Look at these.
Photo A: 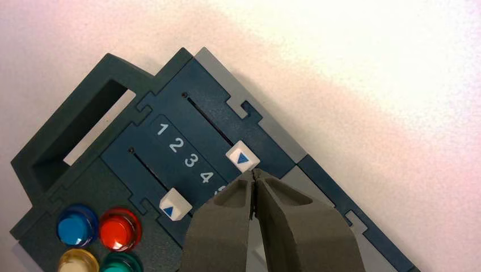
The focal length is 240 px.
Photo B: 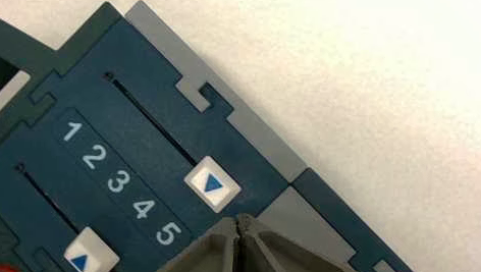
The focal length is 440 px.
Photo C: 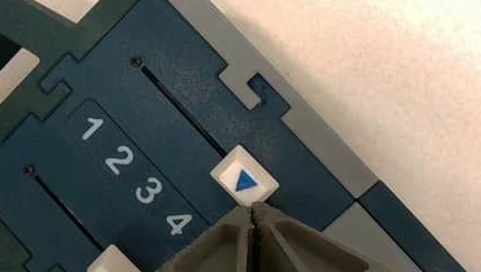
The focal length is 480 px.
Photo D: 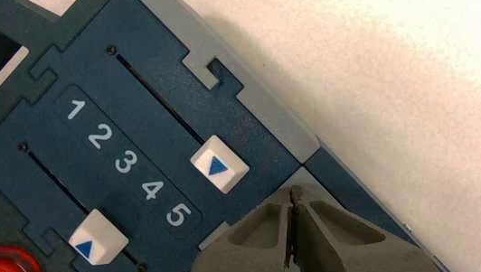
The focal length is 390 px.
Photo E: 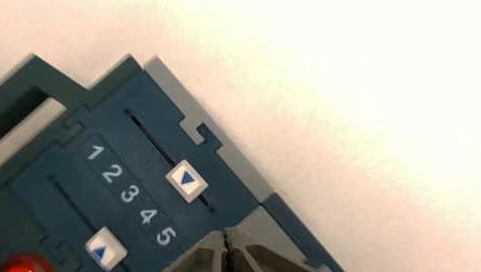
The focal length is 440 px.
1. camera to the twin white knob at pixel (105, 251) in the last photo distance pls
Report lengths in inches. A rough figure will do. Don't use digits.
Eight inches.
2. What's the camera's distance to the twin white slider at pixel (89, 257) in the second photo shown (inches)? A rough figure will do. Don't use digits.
Six inches.
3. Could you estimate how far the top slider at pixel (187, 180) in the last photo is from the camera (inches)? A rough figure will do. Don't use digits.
Nine inches.
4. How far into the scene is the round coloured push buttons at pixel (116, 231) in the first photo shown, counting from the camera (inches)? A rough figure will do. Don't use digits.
Seven inches.
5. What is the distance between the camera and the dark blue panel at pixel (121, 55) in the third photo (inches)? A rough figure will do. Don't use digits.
Six inches.
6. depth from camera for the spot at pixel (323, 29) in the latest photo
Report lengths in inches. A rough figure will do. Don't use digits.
Fourteen inches.
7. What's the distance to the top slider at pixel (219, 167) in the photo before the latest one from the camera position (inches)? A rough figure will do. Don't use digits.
Six inches.
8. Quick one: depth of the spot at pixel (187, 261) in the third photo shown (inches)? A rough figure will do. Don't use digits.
Four inches.
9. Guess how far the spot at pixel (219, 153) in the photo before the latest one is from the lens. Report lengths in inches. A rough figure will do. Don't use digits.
Six inches.
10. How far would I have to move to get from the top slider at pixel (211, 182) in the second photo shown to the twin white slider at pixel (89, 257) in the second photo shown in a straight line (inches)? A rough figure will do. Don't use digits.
Two inches.
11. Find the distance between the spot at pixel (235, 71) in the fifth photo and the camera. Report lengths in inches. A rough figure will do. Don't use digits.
Thirteen inches.
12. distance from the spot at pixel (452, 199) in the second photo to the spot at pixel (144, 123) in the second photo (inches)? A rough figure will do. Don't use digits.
Seven inches.
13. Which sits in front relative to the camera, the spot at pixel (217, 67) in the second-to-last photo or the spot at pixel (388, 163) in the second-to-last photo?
The spot at pixel (217, 67) in the second-to-last photo.
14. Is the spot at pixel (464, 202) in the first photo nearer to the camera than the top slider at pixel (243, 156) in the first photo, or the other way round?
The top slider at pixel (243, 156) in the first photo.
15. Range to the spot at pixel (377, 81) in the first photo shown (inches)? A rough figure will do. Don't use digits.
Nine inches.
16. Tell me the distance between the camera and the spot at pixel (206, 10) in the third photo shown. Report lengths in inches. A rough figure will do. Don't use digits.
Six inches.
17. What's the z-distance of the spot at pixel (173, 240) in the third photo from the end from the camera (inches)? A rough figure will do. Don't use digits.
Six inches.
